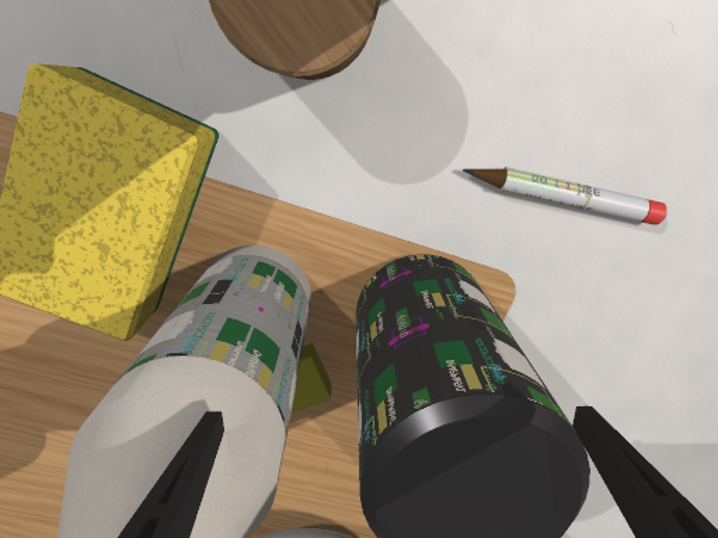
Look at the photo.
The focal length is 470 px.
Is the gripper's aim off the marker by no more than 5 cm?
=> Nope
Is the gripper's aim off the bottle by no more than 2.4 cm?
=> Nope
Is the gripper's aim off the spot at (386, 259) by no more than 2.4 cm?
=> Yep
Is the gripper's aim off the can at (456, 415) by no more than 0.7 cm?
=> Nope
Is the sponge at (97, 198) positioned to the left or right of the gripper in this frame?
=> Left
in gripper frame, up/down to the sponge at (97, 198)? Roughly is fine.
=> Up 3 cm
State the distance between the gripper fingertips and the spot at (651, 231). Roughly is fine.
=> 19 cm
